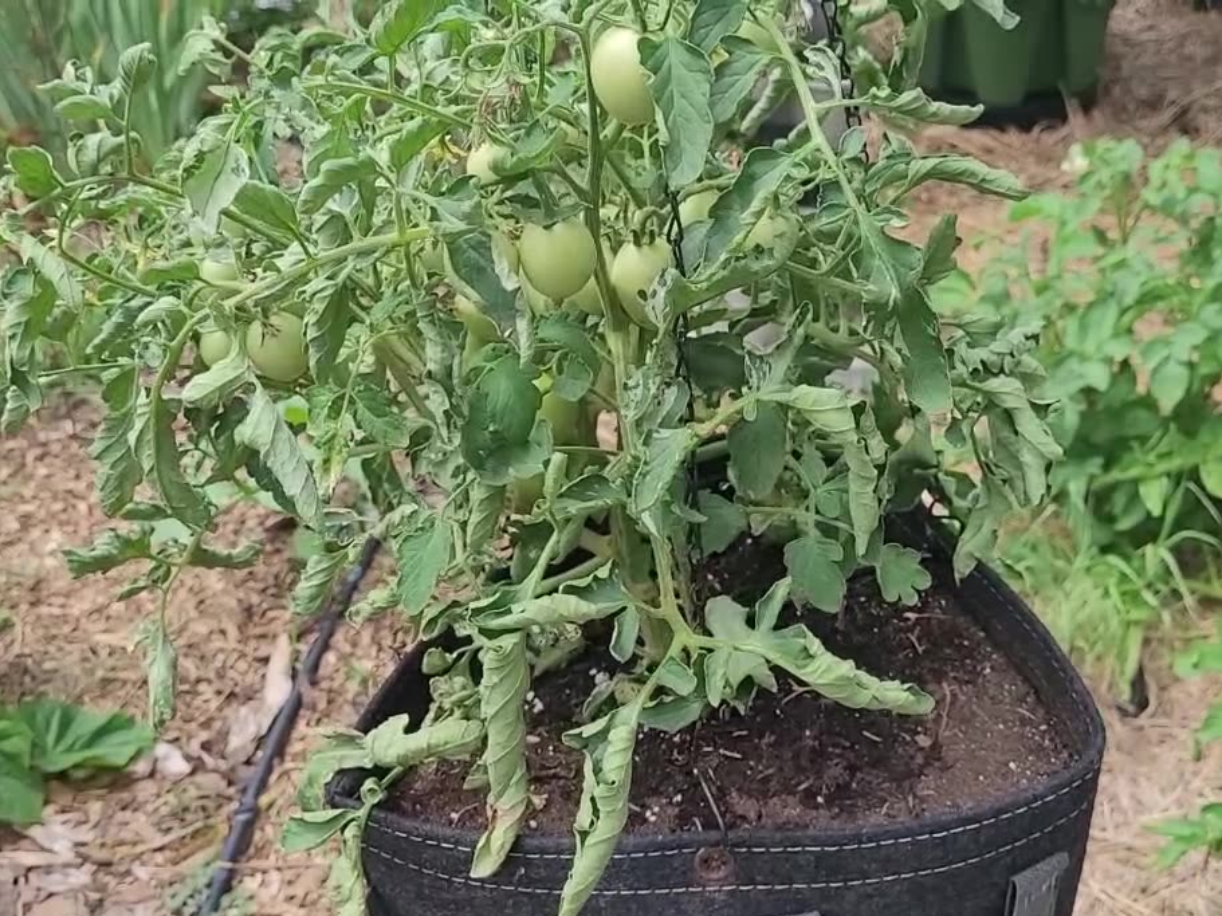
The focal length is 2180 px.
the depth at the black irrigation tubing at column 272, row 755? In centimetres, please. 156.2 centimetres
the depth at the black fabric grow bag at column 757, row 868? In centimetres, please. 90.2 centimetres
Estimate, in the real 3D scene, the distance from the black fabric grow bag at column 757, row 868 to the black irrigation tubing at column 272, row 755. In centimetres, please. 74.2 centimetres
